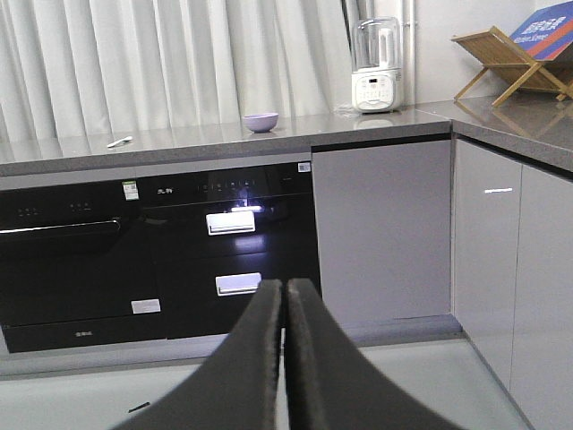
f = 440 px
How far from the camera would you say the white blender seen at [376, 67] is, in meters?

roughly 1.715 meters

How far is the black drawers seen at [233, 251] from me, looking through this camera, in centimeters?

roughly 151.0 centimeters

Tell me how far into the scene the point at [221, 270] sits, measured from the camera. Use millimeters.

roughly 1539 millimeters

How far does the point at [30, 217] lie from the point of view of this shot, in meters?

roughly 1.492 meters

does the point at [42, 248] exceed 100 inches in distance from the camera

nope

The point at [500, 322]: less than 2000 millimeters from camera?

yep

